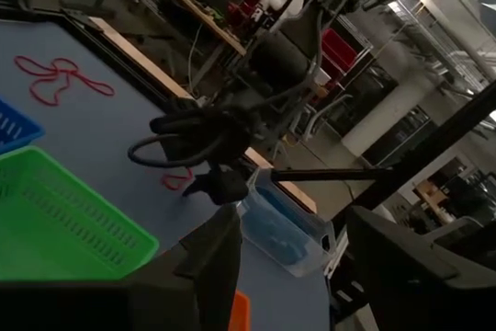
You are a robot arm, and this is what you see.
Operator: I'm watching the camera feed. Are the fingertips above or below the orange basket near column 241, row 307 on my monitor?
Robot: above
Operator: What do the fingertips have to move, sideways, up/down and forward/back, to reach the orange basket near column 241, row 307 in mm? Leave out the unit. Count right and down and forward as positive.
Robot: [-40, +195, +152]
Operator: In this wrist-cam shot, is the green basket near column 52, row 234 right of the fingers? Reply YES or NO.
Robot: NO
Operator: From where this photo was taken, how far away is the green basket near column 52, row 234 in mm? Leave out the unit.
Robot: 287
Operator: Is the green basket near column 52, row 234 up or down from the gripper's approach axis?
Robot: down
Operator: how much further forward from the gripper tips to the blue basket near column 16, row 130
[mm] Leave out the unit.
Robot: 192
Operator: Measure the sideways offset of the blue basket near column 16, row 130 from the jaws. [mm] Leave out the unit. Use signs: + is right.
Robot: -263
